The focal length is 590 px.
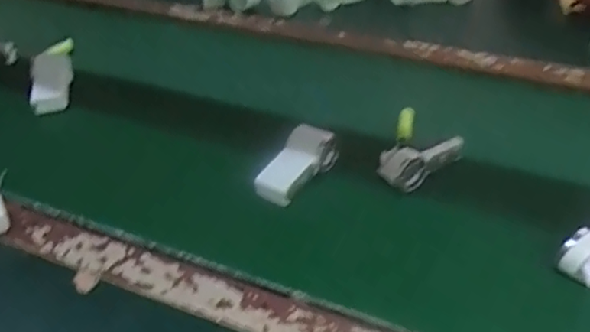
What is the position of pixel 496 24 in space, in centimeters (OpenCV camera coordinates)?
(32.1, -22.4, 94.4)

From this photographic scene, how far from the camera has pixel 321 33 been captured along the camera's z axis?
0.84m

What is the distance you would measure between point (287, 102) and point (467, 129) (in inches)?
14.78

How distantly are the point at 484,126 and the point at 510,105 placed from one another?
41 millimetres

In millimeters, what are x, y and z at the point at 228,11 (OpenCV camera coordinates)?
(-102, -235, 905)

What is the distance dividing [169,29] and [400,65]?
0.47 metres

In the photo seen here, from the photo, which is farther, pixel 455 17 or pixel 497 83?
pixel 455 17

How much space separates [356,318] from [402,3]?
0.54 metres

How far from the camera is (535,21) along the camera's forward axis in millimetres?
905

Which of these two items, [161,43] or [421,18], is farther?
[161,43]

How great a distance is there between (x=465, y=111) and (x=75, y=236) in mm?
496

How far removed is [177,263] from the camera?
53.6 cm

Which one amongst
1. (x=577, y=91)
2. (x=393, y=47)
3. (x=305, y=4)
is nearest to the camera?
(x=577, y=91)

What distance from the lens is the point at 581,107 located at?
72.5 centimetres

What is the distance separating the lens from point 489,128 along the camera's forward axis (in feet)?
2.52

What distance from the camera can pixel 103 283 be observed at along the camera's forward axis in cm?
52.1

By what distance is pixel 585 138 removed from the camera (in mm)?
732

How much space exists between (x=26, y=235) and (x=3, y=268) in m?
0.04

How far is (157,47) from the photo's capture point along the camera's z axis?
3.563 feet

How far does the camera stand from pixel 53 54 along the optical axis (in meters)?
0.80

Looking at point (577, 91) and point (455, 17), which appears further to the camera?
point (455, 17)

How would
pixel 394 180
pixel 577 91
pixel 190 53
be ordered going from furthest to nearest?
pixel 190 53 > pixel 577 91 > pixel 394 180

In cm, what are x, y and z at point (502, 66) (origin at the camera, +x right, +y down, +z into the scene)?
(26.1, -12.6, 74.8)
